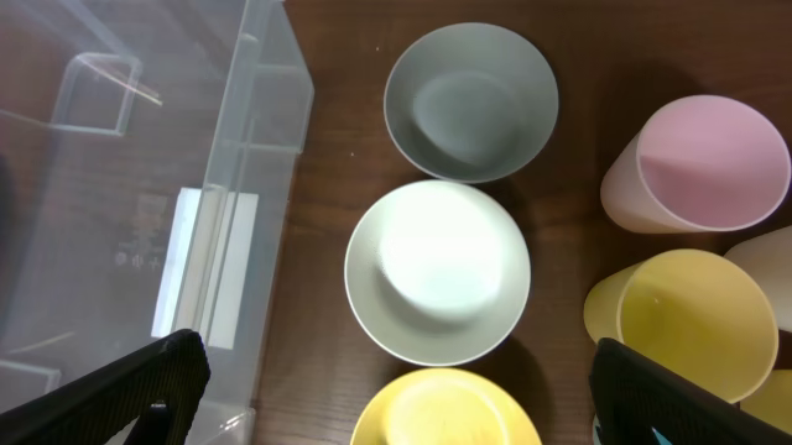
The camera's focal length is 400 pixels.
Is the arm lined up on the white bowl at column 438, row 261, give or take 0.05 m?
1) No
2) Yes
Answer: 1
What's the forward offset of the yellow bowl at column 441, row 407 from the fingertips along the tool axis?
1) 0.502 m
2) 0.067 m
3) 0.257 m
4) 0.131 m
Answer: 4
How far do the arm's fingertips sit from the pink cup at column 697, row 178?
1) 1.346 m
2) 0.127 m
3) 0.612 m
4) 0.278 m
Answer: 4
By how much, and which way, is the yellow bowl at column 441, row 407 off to the side of the gripper?
1) 0.034 m to the right
2) 0.034 m to the left
Answer: 1
remaining TCP advance to the white bowl at column 438, row 261?
1) 0.190 m
2) 0.408 m
3) 0.872 m
4) 0.089 m
Answer: 1
What is the up/down distance the TCP must travel in the tool frame to align with the yellow bowl at column 441, row 407?
1) 0.167 m up
2) 0.167 m down
Answer: 2
